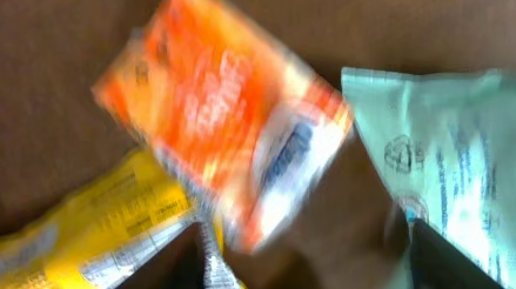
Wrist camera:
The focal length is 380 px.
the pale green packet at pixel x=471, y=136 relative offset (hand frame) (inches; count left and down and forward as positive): -1.8, -0.7, +0.9
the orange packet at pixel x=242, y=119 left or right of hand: left
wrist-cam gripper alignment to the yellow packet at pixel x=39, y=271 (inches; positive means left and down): +3.8, +1.6
